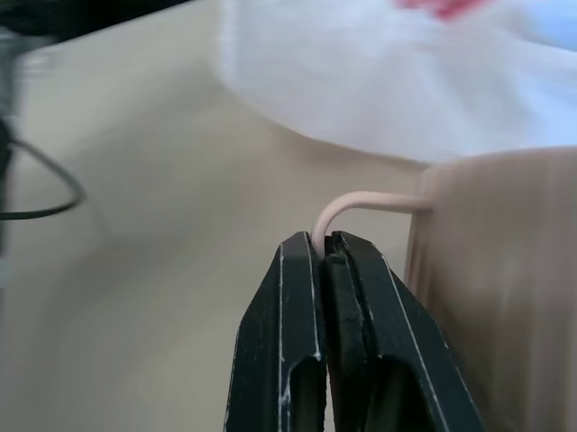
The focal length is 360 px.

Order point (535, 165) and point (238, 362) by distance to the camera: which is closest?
point (238, 362)
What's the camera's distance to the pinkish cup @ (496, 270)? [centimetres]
7.7
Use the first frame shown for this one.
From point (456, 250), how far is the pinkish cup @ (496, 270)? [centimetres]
0.9
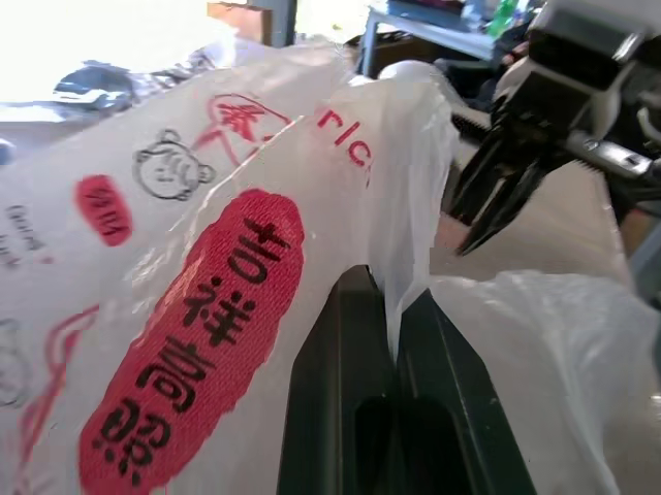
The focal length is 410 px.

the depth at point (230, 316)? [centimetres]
9.7
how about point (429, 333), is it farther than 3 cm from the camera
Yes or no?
yes
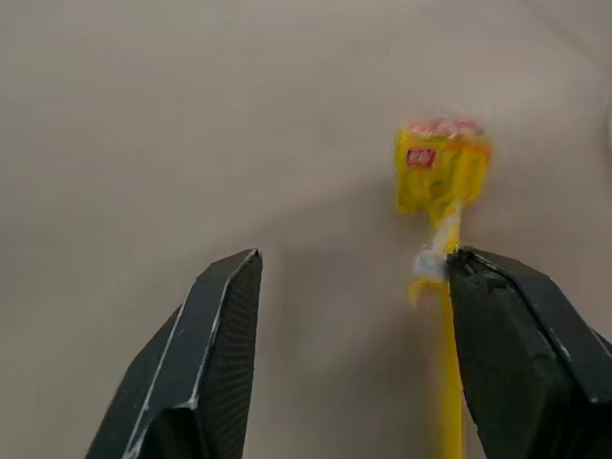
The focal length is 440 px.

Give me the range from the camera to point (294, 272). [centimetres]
11.5
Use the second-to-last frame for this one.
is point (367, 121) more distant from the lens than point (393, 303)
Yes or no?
yes
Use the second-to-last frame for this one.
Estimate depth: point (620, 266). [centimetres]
37.9
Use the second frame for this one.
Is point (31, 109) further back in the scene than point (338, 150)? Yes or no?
yes
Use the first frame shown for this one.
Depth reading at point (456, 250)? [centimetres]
8.2
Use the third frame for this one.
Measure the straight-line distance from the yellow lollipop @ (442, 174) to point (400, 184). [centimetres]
1.1
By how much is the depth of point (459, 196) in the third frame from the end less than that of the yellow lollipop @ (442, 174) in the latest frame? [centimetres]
2.2
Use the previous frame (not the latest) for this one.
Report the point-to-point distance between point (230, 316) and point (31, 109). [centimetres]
45.5
